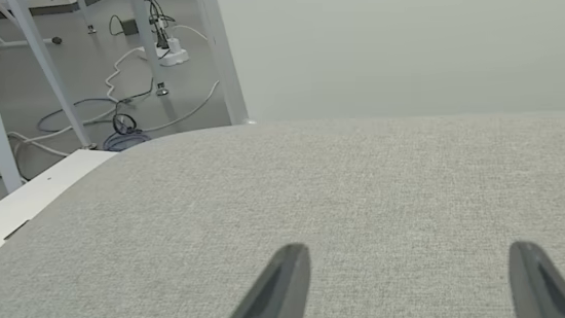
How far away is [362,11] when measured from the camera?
64.2cm

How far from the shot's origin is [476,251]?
25.0 cm

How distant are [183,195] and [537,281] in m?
0.321

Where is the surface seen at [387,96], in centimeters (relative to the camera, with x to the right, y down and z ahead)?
(14.5, -8.7, 68.7)

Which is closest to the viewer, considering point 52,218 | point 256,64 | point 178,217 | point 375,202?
point 375,202

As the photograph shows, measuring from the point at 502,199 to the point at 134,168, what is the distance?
30.4cm

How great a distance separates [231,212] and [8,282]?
0.146m

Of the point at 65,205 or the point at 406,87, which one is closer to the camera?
the point at 65,205

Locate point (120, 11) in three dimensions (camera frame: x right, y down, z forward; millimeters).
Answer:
(-752, -698, 2706)

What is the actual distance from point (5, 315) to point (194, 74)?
1573 millimetres

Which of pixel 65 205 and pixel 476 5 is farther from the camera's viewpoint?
pixel 476 5

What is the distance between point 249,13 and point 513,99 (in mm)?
362

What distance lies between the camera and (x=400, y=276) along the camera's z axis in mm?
249

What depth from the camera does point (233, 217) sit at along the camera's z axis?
0.335 metres

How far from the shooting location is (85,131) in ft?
4.765

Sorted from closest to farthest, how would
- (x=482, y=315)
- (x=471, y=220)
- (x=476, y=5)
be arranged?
(x=482, y=315) → (x=471, y=220) → (x=476, y=5)

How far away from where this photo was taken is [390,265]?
258 mm

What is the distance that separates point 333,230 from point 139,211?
0.153m

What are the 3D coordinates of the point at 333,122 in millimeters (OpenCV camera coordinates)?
(47, -33, 454)

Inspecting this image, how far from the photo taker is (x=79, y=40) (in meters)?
2.502

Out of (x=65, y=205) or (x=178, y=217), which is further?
(x=65, y=205)

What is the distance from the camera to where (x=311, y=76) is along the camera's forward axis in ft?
2.333

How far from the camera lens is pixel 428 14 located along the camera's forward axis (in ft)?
2.024
